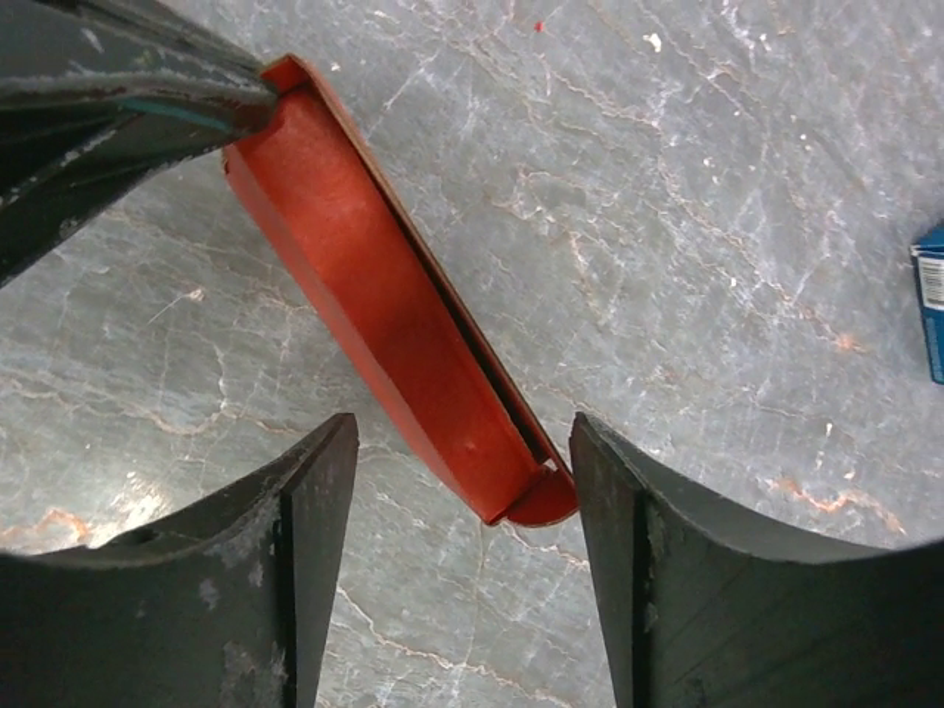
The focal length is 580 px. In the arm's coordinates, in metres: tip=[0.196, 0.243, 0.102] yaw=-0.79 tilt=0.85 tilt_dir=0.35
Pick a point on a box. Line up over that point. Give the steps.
Box: pixel (929, 250)
Spot straight below the gripper: (446, 418)
Offset right in the picture ~ 0.379 m
Offset up in the picture ~ 0.056 m
Picture right, in the arm's axes = (cos(yaw), sin(yaw)) = (cos(-0.79), sin(-0.79)) = (0.704, -0.710)
Picture up, in the arm's axes = (-sin(yaw), cos(yaw)) = (0.710, 0.704)
Move = offset right * picture right + offset up * picture up = 0.379 * (0.704, -0.710) + 0.056 * (0.710, 0.704) = (0.307, -0.230) m
New position = tip + move = (0.196, 0.243) + (0.307, -0.230) = (0.503, 0.013) m
Distance to move = sqrt(0.307**2 + (-0.230)**2) = 0.384 m
Lined up before moving (within 0.02 m)? 0.384 >= 0.02, so no
